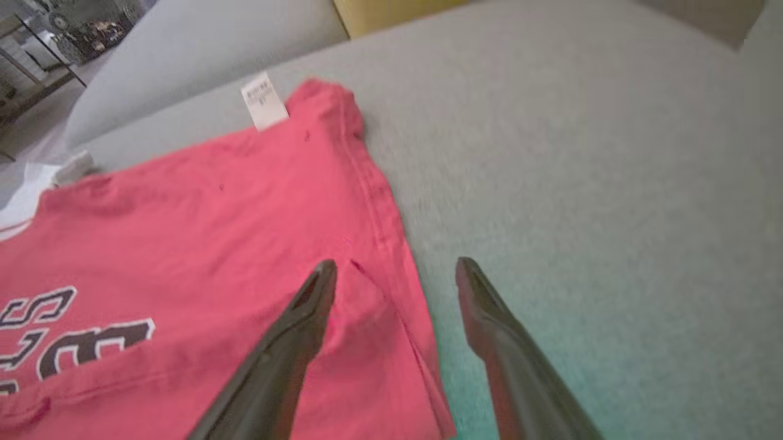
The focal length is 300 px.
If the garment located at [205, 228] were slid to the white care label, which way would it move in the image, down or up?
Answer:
Up.
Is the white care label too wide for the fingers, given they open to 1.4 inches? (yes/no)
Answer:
No.
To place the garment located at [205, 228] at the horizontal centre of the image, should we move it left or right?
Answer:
Right.
